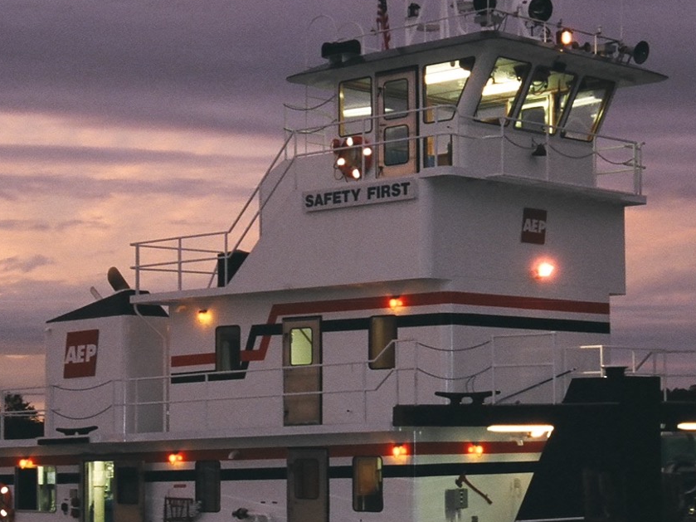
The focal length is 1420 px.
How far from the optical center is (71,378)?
823 inches

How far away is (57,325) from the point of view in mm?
21131

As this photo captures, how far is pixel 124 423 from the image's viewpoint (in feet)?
65.7

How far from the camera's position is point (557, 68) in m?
18.9

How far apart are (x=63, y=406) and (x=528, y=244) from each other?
731 centimetres

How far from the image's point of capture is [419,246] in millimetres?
17478

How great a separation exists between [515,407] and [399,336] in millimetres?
2065

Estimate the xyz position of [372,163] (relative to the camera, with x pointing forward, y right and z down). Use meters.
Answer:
(18.71, 0.33, -1.28)

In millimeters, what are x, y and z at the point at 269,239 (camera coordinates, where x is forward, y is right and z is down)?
(18969, -1049, -286)

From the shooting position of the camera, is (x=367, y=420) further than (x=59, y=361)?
No

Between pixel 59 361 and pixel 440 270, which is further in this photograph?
pixel 59 361

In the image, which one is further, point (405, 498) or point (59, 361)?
point (59, 361)

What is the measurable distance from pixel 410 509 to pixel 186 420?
13.5 feet

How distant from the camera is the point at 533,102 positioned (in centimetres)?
1941

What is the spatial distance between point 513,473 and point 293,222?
4.35m

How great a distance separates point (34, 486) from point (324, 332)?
5.85 metres

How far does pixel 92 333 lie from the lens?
20700 millimetres

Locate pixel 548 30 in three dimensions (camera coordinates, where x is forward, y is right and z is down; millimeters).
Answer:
(19028, 2673, -3068)

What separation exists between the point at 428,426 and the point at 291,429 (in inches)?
79.0

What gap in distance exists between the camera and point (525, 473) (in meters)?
17.8

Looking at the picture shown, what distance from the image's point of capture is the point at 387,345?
17393 mm
